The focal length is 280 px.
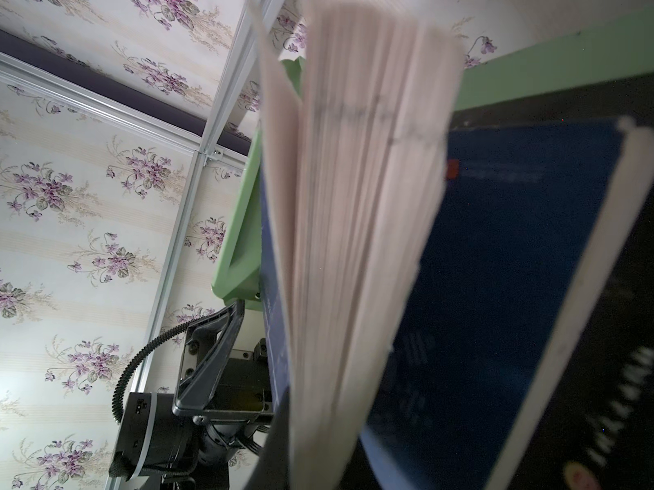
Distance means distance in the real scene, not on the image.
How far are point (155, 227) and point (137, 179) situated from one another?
11.9 centimetres

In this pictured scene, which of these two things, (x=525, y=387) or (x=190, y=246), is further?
(x=190, y=246)

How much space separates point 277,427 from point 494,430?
0.182 ft

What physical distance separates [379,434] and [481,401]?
0.145 feet

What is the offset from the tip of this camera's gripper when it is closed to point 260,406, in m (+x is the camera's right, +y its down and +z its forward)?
(-0.049, 0.079, 0.138)

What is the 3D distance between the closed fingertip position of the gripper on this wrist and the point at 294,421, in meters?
0.032

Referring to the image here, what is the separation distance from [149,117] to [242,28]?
0.475m

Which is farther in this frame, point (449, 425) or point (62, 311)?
point (62, 311)

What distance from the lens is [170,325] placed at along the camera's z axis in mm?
706

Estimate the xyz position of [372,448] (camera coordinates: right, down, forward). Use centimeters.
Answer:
(1.7, 7.3, 10.7)

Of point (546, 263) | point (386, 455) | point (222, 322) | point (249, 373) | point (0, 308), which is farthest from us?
point (0, 308)

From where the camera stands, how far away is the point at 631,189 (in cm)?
6.0

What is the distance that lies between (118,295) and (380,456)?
0.762 metres

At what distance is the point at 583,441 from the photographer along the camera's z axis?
0.066 m

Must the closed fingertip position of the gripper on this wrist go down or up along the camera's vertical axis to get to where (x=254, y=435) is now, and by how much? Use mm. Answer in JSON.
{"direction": "down", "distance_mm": 125}

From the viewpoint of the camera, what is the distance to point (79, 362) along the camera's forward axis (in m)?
0.608

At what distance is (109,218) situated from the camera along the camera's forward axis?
0.630 meters

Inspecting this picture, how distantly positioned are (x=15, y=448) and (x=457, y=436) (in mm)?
925

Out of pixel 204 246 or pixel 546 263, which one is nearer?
pixel 546 263

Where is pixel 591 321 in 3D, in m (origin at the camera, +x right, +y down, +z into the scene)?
(0.060, 0.016, 0.067)

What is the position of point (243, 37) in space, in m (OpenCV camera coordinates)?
(-0.097, -0.225, 0.311)

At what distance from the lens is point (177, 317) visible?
2.343ft

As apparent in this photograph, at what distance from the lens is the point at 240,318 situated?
198 millimetres

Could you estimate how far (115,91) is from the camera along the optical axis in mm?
618

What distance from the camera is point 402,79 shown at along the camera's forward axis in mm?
59

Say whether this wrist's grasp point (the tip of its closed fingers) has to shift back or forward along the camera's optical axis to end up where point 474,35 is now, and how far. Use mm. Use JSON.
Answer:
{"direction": "forward", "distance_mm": 232}

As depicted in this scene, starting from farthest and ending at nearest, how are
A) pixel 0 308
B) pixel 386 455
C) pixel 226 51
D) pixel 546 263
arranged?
pixel 0 308, pixel 226 51, pixel 386 455, pixel 546 263
